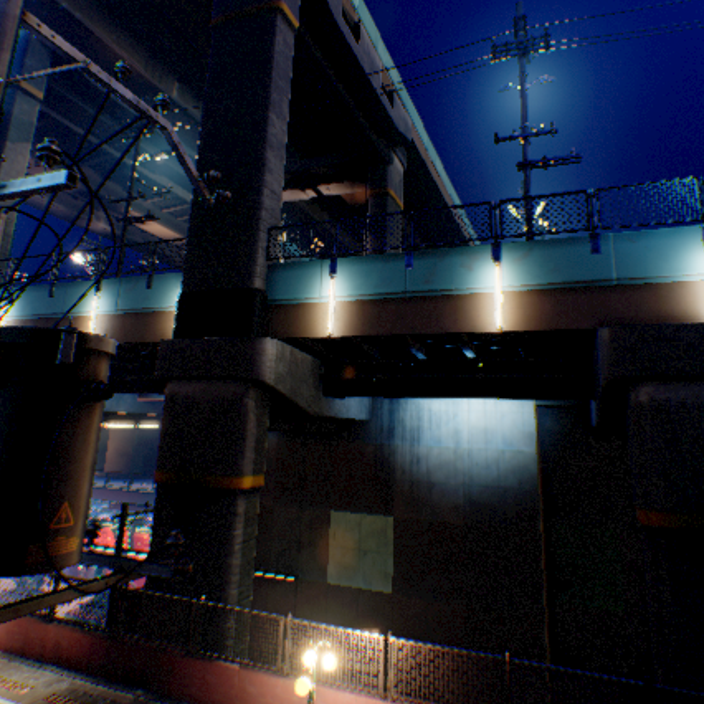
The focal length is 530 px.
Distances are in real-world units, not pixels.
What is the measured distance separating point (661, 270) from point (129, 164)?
35801 millimetres

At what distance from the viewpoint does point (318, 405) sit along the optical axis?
64.6 ft

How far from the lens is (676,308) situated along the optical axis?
510 inches

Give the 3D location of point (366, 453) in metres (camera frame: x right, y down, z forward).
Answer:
(0.65, 4.50, 24.73)

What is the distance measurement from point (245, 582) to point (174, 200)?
117 feet

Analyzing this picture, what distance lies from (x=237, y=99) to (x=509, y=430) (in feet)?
55.5

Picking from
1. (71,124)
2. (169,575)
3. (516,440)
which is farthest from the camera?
(71,124)

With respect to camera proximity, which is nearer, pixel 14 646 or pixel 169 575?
pixel 169 575

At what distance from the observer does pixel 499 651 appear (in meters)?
21.6

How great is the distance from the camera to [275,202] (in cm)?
1809

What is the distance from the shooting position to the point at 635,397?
1249 cm

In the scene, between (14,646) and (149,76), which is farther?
(149,76)

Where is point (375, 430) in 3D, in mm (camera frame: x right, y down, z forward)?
(1108, 3462, 24712)

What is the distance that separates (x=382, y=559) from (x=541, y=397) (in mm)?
10637

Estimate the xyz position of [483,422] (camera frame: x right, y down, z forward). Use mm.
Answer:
(5608, 2877, 22950)

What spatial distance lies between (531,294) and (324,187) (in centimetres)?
2464

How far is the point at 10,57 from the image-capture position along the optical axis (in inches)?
140

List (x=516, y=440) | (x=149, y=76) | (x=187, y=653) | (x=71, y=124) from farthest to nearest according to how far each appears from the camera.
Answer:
(x=71, y=124)
(x=149, y=76)
(x=516, y=440)
(x=187, y=653)

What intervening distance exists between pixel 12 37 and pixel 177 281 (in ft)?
52.2

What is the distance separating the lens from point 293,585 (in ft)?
82.6

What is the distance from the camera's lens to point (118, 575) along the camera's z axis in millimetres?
4682

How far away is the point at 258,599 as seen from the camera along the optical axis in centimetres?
2573

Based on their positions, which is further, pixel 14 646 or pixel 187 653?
pixel 14 646
